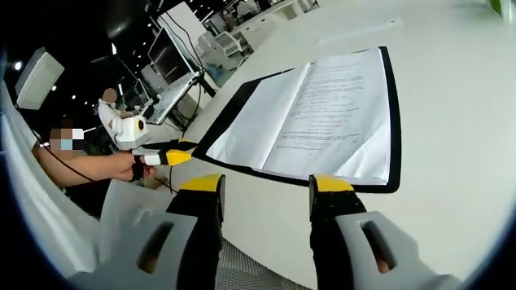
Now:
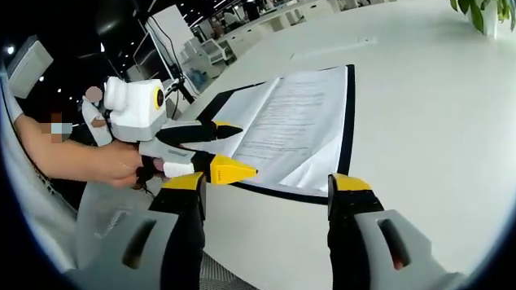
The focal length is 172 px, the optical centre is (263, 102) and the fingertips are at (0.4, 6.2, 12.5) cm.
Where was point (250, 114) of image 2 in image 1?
[285, 103]
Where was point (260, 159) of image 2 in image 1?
[307, 150]
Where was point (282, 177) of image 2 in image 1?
[335, 168]
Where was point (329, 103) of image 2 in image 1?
[369, 86]
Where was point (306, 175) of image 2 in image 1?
[362, 164]
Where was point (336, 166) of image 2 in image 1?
[389, 153]
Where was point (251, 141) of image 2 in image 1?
[292, 131]
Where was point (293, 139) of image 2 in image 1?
[339, 126]
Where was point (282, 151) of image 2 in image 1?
[329, 140]
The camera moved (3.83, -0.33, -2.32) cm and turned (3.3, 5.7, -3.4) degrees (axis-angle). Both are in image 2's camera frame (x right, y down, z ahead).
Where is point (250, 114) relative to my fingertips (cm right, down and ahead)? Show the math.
In image 1: (285, 103)
Lens distortion: small
With the camera's turn undone = (285, 103) rotated by (-3.3, -5.7, 3.4) degrees = (267, 114)
Parallax in x = 267 − 250 = 17 px
Pixels from centre = 267 − 263 = 4 px
Depth = (focal length × move right − pixels from centre × move ahead) / parallax = (172 × 3.83 − 4 × (-2.32)) / 17 = (658.76 − (-9.28)) / 17 = 668.04 / 17 = 39.3 cm
Right of the camera = (x − centre x) × depth / focal length = (250 − 263) × 39.3 / 172 = -3.0 cm
Down from the camera = (y − centre y) × depth / focal length = (114 − 102) × 39.3 / 172 = 2.7 cm
Offset = (right, down, depth) − fingertips = (-3.0, 2.7, 39.3) − (0.4, 6.2, 12.5) = (-3.4, -3.5, 26.8) cm
Between the fingers? no
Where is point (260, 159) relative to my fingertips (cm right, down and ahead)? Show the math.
In image 1: (307, 150)
Lens distortion: small
With the camera's turn undone = (307, 150) rotated by (-3.3, -5.7, 3.4) degrees = (287, 162)
Parallax in x = 287 − 260 = 27 px
Pixels from centre = 287 − 263 = 24 px
Depth = (focal length × move right − pixels from centre × move ahead) / parallax = (172 × 3.83 − 24 × (-2.32)) / 27 = (658.76 − (-55.68)) / 27 = 714.44 / 27 = 26.5 cm
Right of the camera ≈ -0.4 cm
Down from the camera ≈ 9.1 cm
Offset = (right, down, depth) − fingertips = (-0.4, 9.1, 26.5) − (0.4, 6.2, 12.5) = (-0.8, 2.9, 14.0) cm
Between the fingers? no
